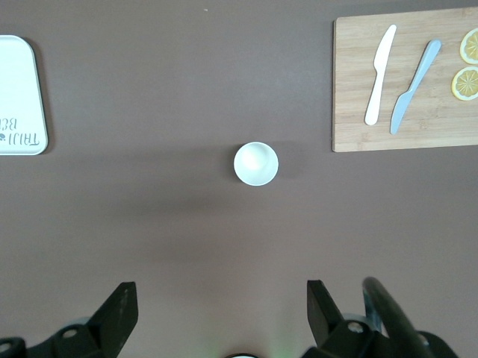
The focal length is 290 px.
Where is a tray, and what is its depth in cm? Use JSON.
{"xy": [19, 97], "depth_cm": 55.4}
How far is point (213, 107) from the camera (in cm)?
55.3
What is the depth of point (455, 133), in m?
0.541
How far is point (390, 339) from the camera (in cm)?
10.2
